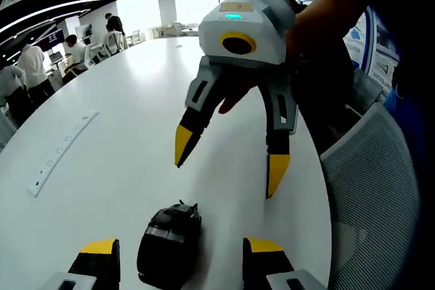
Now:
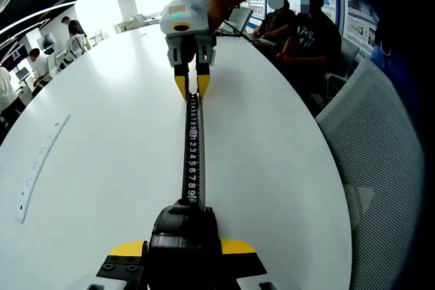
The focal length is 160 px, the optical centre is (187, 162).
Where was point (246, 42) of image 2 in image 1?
hidden
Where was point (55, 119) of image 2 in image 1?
[84, 112]
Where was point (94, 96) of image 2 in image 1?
[124, 98]
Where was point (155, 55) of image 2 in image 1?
[187, 70]
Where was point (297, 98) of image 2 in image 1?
[309, 133]
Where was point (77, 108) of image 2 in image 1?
[107, 106]
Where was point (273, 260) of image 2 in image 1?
hidden
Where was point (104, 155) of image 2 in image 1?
[126, 155]
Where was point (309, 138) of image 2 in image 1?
[312, 173]
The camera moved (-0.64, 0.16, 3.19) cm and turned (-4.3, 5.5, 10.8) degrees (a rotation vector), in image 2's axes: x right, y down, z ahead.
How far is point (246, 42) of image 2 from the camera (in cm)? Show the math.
In image 1: hidden, so can't triangulate
Depth ≈ 50.6 cm
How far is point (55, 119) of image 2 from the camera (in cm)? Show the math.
In image 1: (84, 112)
Lens distortion: too large to triangulate
Depth ≈ 33.9 cm
